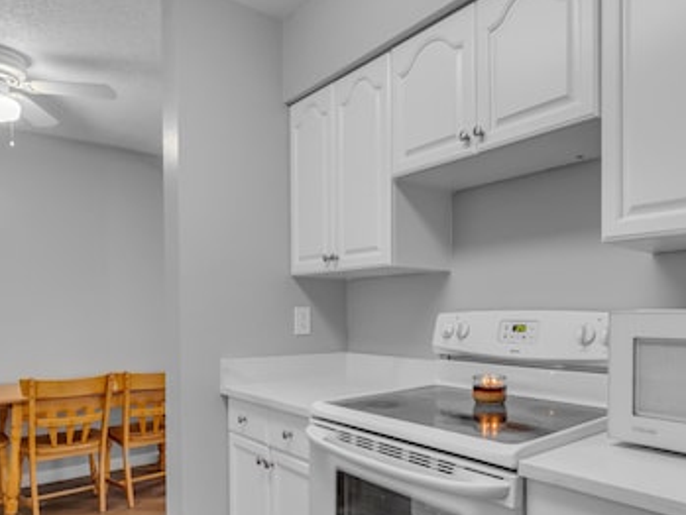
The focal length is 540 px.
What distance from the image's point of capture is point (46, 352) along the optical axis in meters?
4.17

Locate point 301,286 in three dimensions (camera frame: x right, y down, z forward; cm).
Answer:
(-17, 14, 254)

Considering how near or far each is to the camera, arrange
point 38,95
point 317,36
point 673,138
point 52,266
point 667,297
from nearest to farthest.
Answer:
1. point 673,138
2. point 667,297
3. point 317,36
4. point 38,95
5. point 52,266

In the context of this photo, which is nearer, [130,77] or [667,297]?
[667,297]

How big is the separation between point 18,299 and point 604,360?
399 cm

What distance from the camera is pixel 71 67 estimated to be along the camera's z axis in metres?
3.19

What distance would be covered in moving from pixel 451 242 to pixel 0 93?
247 cm

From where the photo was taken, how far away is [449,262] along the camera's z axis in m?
2.11

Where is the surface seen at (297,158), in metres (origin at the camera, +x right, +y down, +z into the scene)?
(-0.18, -0.43, 2.50)

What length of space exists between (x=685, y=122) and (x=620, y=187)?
0.19m

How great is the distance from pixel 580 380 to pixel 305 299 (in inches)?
52.2

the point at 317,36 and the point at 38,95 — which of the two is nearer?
the point at 317,36

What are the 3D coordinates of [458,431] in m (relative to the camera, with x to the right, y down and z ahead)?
(0.28, 0.42, 1.25)

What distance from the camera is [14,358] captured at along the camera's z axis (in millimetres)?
4060

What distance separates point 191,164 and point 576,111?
1522 mm

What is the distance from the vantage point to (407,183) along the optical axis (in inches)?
79.3

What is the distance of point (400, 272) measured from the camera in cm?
224

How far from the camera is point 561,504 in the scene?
0.99 m

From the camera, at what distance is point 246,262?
7.87ft

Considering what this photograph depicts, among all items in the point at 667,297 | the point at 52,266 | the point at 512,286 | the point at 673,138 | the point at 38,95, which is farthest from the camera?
the point at 52,266

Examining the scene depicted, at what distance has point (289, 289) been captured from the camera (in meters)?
2.50

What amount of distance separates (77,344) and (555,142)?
12.9ft

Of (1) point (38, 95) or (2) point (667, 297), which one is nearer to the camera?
(2) point (667, 297)
